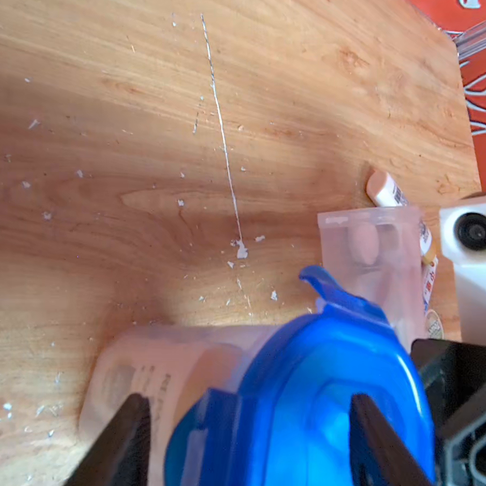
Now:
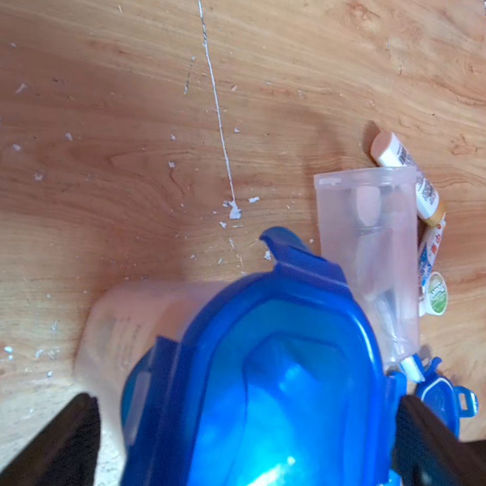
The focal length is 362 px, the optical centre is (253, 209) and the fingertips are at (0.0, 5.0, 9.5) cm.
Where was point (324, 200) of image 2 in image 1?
[328, 238]
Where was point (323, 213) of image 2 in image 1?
[327, 251]
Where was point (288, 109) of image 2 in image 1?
[290, 148]
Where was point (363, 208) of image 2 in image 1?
[364, 247]
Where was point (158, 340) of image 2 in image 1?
[209, 392]
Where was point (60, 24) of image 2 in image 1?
[74, 62]
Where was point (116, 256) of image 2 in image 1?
[124, 299]
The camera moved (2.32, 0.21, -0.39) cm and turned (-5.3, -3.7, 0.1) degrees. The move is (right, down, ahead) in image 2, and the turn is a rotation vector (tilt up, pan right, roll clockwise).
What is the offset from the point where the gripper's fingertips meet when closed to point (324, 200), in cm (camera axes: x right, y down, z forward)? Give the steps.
In image 1: (328, 238)
Lens distortion: small
Without the rotation = (328, 238) rotated by (5.3, 3.7, -0.1) degrees = (353, 204)
Shift in x = 353 - 324 = 29 px
Pixels from centre = 353 - 253 = 100 px
Depth = (focal length * move right - pixels from centre * move ahead) / shift = (362 * 2.32 - 100 * (-0.39)) / 29 = (839.84 - (-39)) / 29 = 878.84 / 29 = 30.3 cm
Right of the camera = (x - centre x) * depth / focal length = (324 - 253) * 30.3 / 362 = 5.9 cm
Down from the camera = (y - centre y) * depth / focal length = (200 - 209) * 30.3 / 362 = -0.8 cm
Offset = (right, down, depth) - fingertips = (5.9, -0.8, 30.3) - (0.0, 5.0, 9.5) = (5.9, -5.8, 20.8) cm
Is that point where the fingertips would close? no
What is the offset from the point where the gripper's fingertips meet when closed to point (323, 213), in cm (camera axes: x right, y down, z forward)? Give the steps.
In image 1: (327, 251)
Lens distortion: small
Without the rotation = (327, 251) rotated by (5.3, 3.7, -0.1) degrees = (351, 218)
Shift in x = 351 - 323 = 28 px
Pixels from centre = 351 - 253 = 98 px
Depth = (focal length * move right - pixels from centre * move ahead) / shift = (362 * 2.32 - 98 * (-0.39)) / 28 = (839.84 - (-38.22)) / 28 = 878.06 / 28 = 31.4 cm
Right of the camera = (x - centre x) * depth / focal length = (323 - 253) * 31.4 / 362 = 6.1 cm
Down from the camera = (y - centre y) * depth / focal length = (213 - 209) * 31.4 / 362 = 0.3 cm
Offset = (right, down, depth) - fingertips = (6.1, 0.3, 31.4) - (0.0, 5.0, 9.5) = (6.1, -4.7, 21.9) cm
Is that point where the fingertips would close? no
